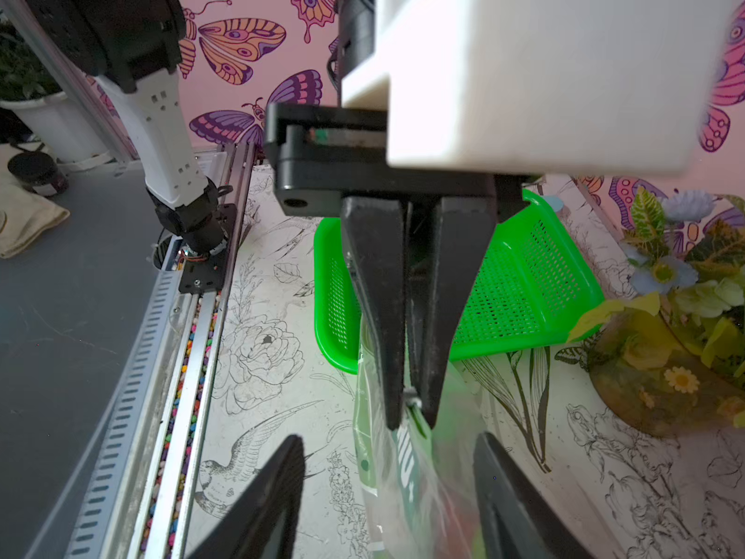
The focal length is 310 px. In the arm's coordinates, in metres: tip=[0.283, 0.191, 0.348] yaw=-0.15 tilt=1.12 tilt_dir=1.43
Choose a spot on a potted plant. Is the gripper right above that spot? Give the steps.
Potted plant: pixel (727, 342)
Going straight down, the gripper lands at: (390, 469)
Error right in the image: about 0.315 m
Error up in the image: about 0.118 m
Image right, in the arm's axes = (cos(yaw), sin(yaw)) = (cos(-0.15), sin(-0.15)) = (0.989, -0.149)
Image up, in the arm's axes = (-sin(yaw), cos(yaw)) = (0.149, 0.989)
Move = error right * image right + error up * image up = 0.315 * (0.989, -0.149) + 0.118 * (0.149, 0.989) = (0.329, 0.070) m
New position = tip + move = (0.283, 0.191) + (0.329, 0.070) = (0.612, 0.261) m
Distance to move = sqrt(0.329^2 + 0.070^2) = 0.336 m
Lined up (within 0.02 m)? 0.336 >= 0.02, so no
